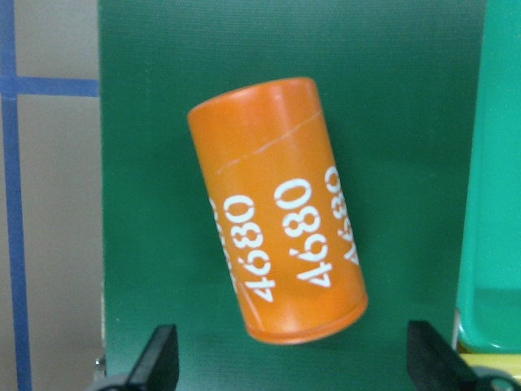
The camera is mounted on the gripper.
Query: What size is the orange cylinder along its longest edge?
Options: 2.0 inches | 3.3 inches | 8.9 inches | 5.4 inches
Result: 3.3 inches
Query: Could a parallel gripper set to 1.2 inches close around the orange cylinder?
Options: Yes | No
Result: No
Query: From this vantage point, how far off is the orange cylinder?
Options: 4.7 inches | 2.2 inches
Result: 4.7 inches
